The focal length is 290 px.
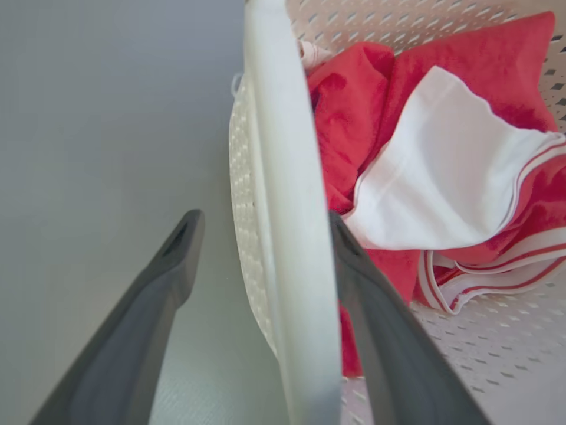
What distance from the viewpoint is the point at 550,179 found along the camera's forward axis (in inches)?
6.01

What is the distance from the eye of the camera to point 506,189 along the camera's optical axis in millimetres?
141

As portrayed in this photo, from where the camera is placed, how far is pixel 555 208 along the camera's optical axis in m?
0.155

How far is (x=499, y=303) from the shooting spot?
19.2cm

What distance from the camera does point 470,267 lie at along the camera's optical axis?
7.55 inches

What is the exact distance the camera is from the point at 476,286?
0.190m

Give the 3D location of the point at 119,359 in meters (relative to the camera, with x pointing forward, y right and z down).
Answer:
(0.054, -0.033, 0.030)

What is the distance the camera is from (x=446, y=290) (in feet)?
0.625

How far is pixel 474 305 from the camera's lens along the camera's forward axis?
0.641ft

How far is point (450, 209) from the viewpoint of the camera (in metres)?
0.139
